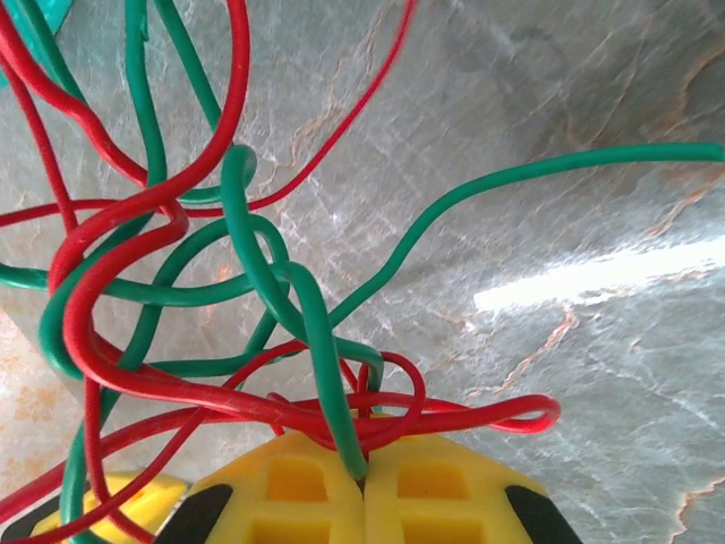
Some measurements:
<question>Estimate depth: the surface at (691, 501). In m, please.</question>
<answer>0.133m</answer>
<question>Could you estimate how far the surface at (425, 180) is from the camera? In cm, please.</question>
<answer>12.9cm</answer>
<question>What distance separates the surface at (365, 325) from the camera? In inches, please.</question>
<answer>7.0in</answer>
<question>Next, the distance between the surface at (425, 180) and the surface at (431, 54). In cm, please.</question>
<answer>3.4cm</answer>
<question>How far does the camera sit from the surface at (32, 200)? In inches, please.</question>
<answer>12.5in</answer>
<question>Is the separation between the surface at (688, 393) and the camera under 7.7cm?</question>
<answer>No</answer>
